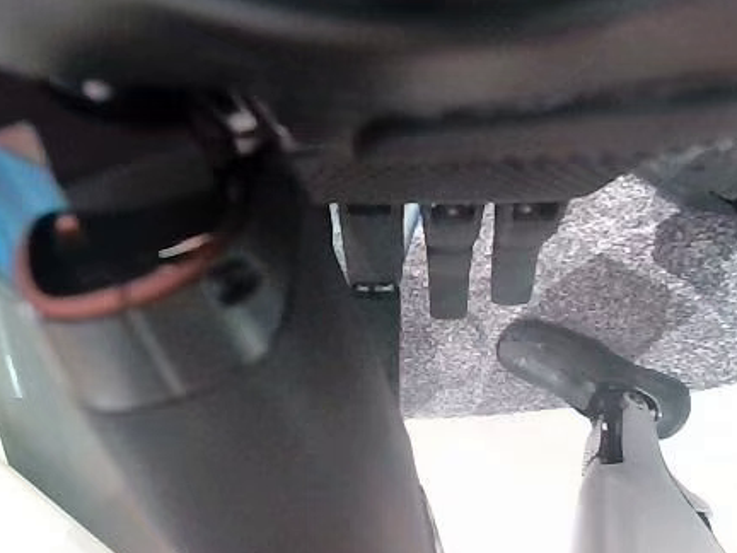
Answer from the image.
I'd like to know the distance between the surface at (210,89) and the surface at (299,470). Round it.
4 cm
I'd like to know the distance between the surface at (147,499) and the surface at (696,226). Round it.
54 cm
I'd like to know the distance between the surface at (577,64) and the surface at (461,162). Round it.
2 cm
